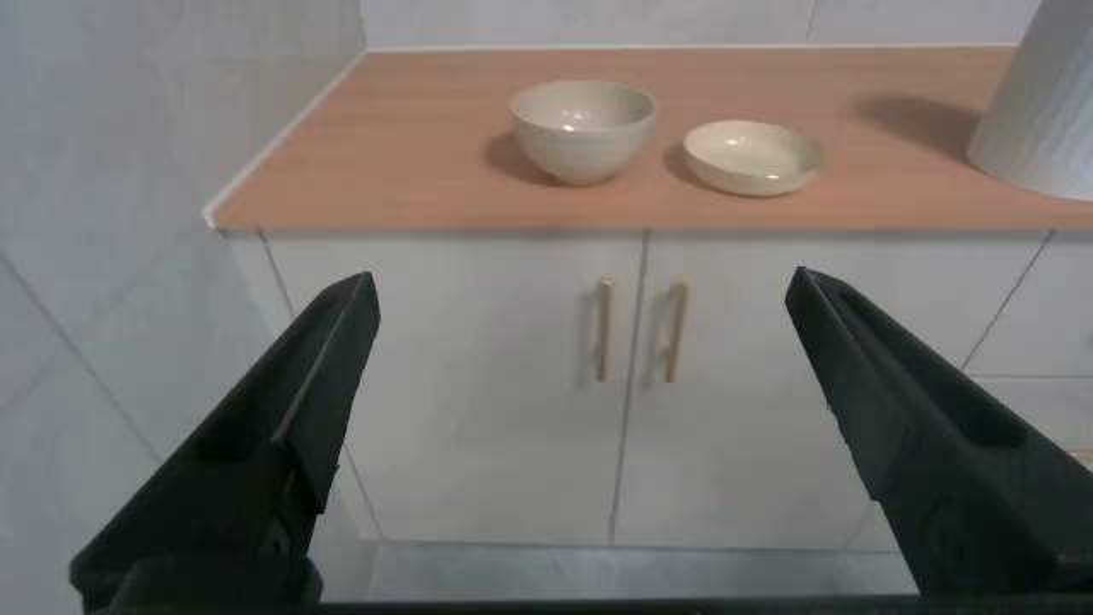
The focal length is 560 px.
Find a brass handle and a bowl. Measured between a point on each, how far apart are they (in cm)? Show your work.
Brass handle: pixel (680, 289), depth ≈ 56.8 cm
Bowl: pixel (590, 144), depth ≈ 48.9 cm
Difference in the image plane ≈ 15.9 cm
Depth difference = 56.8 - 48.9 = 7.9 cm
Straight-line distance = √(difference in the image plane² + depth difference²) = √(15.9² + 7.9²) = 17.8 cm
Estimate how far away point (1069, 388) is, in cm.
65.6
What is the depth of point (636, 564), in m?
1.002
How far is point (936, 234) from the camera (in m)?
0.520
